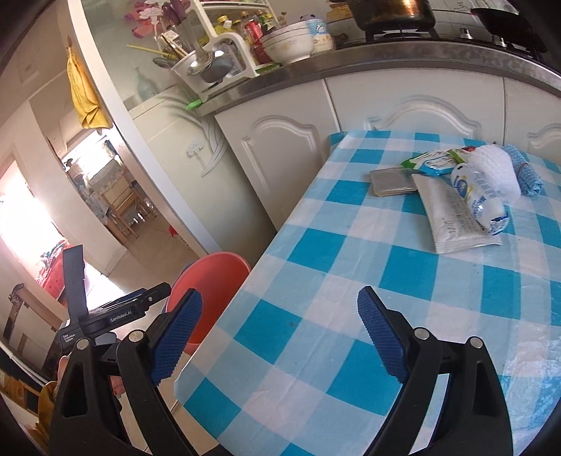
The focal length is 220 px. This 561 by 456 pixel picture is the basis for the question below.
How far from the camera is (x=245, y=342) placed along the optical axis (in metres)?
0.204

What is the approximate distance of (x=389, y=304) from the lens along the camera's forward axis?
17.9 centimetres

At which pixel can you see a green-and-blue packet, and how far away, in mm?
(435, 161), 243 mm

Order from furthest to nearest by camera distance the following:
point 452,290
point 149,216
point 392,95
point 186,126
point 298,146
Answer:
point 149,216 → point 186,126 → point 298,146 → point 392,95 → point 452,290

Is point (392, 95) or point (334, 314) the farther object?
point (392, 95)

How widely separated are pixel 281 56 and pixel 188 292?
1.800ft

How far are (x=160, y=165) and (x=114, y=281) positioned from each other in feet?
6.322

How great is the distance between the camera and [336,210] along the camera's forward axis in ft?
0.965

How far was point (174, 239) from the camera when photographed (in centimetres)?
175.2

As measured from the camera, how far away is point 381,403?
119 mm

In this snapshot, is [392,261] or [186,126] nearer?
[392,261]

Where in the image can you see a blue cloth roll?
[524,172]

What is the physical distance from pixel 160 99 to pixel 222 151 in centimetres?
32.6

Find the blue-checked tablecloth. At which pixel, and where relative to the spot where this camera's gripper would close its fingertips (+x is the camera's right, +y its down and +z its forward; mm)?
[350,280], offset (70, 14, 84)

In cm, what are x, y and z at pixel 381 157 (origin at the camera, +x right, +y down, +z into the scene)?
(18.1, -13.5, 34.7)

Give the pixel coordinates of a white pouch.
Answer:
[452,218]

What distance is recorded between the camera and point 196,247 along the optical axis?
2.787 ft

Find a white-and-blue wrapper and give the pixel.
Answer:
(480, 196)

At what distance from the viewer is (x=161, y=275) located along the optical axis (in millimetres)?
1465

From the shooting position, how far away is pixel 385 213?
10.11 inches

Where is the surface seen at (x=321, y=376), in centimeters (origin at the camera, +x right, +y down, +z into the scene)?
(3.4, 12.5, 15.5)

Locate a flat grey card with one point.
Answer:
[391, 181]

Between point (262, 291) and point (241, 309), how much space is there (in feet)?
0.109
